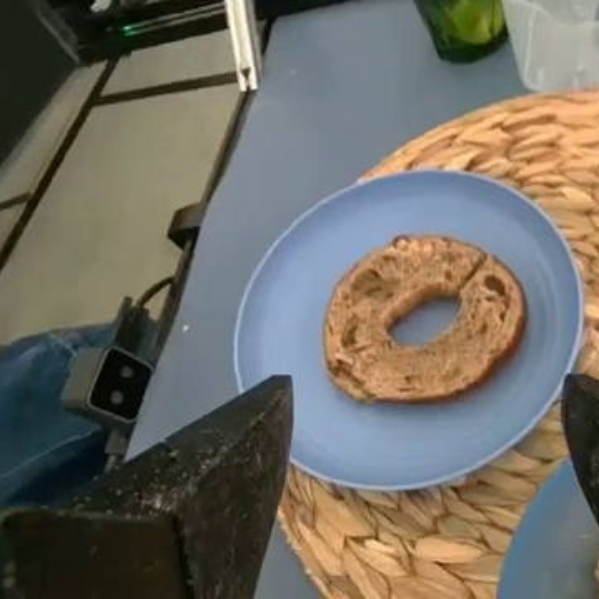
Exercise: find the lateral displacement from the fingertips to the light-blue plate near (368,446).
Left 0.013 meters.
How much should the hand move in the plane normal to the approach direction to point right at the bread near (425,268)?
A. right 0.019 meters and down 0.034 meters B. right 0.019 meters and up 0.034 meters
A
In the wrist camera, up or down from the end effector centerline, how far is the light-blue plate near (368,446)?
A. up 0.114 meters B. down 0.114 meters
B
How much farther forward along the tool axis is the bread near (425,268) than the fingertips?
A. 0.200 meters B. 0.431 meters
A
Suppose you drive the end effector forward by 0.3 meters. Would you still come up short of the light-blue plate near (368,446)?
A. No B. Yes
A
